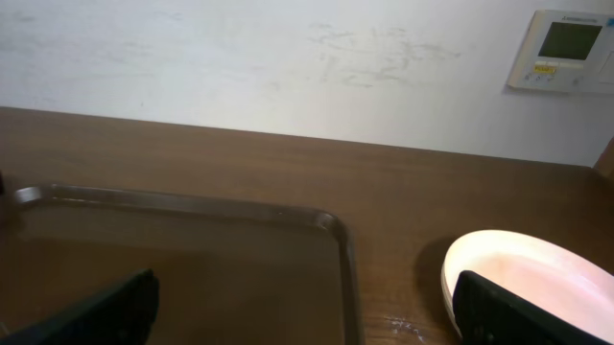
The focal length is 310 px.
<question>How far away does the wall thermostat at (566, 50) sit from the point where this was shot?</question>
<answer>499 mm</answer>
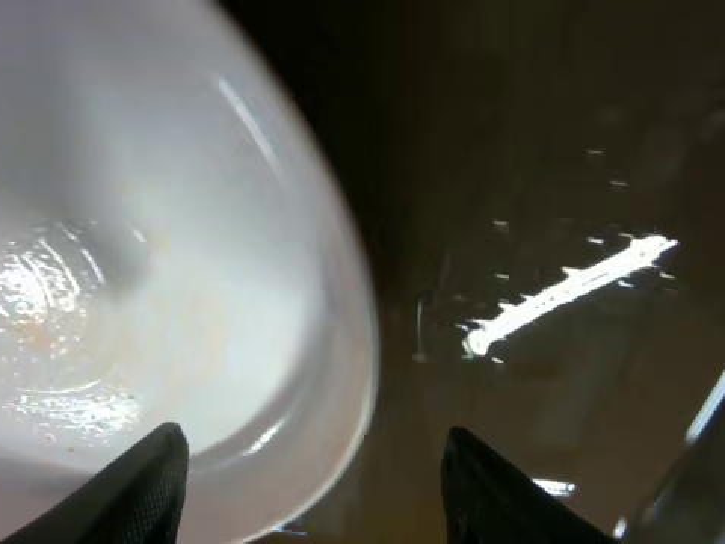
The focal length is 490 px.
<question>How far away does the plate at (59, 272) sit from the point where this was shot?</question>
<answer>108 mm</answer>
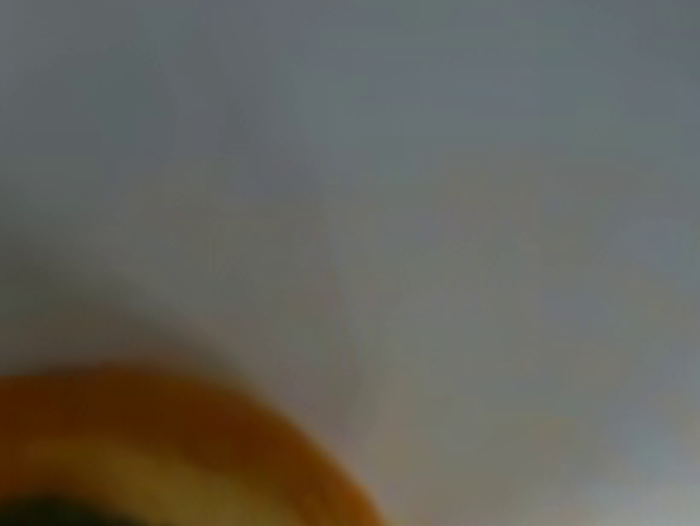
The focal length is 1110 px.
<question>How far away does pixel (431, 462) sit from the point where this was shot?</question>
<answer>100 mm</answer>
